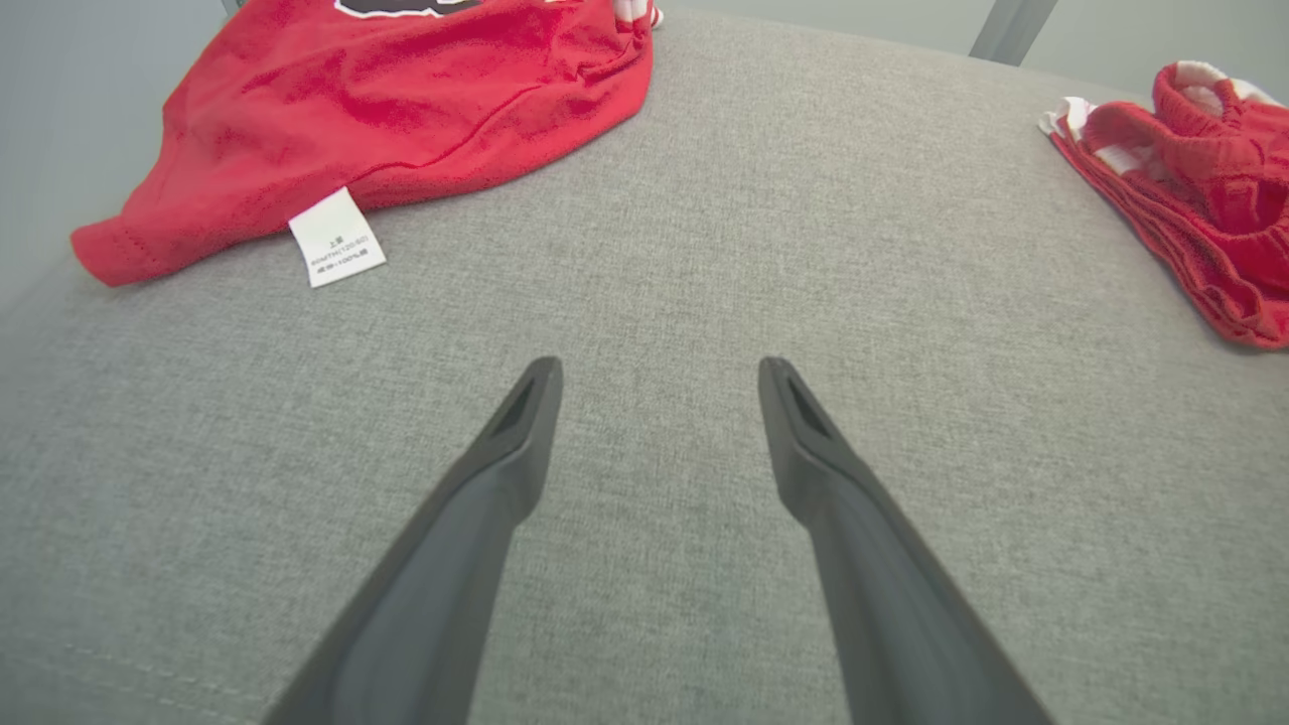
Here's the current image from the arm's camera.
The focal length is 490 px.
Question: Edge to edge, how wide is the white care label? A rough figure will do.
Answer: The real-world width of the white care label is close to 27 mm.

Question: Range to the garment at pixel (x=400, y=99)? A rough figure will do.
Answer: The photo places the garment at pixel (x=400, y=99) at a depth of 198 mm.

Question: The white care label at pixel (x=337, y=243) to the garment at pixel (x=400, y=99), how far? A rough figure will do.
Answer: The estimated distance from the garment at pixel (x=400, y=99) to the white care label at pixel (x=337, y=243) is 68 mm.

